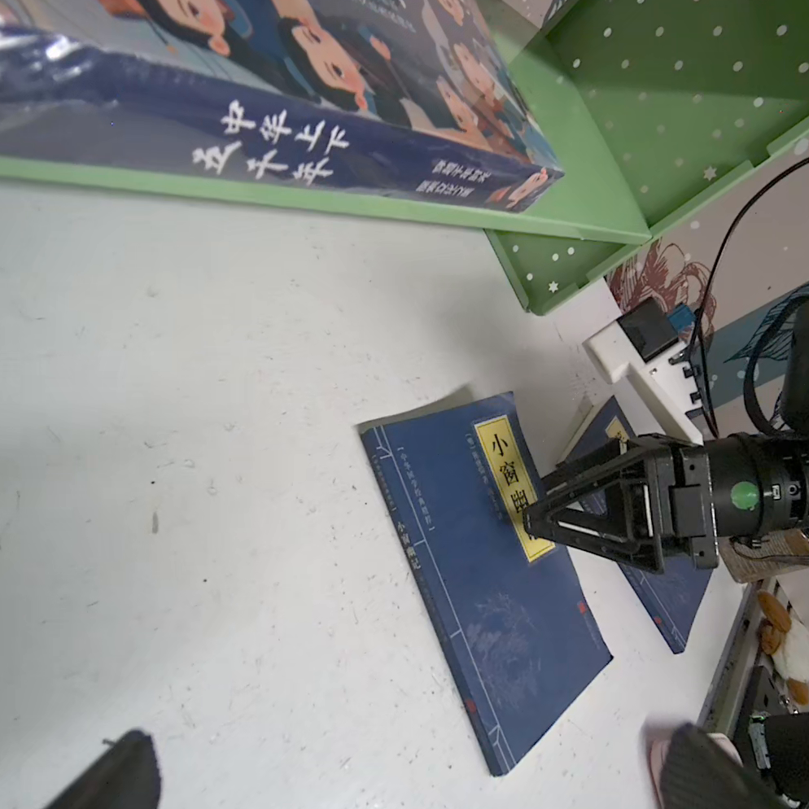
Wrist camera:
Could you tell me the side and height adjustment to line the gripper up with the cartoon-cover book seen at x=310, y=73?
2.2 cm to the left and 10.2 cm up should do it.
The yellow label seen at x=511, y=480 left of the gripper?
No
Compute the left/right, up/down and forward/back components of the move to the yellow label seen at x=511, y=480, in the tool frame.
Using the gripper's own axes, the move from the fingertips to the yellow label seen at x=511, y=480 is 7.8 cm to the right, 11.3 cm down and 27.2 cm forward.
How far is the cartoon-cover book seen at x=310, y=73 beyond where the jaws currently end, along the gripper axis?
That'd be 9.8 cm.
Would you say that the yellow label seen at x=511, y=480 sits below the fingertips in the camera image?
No.
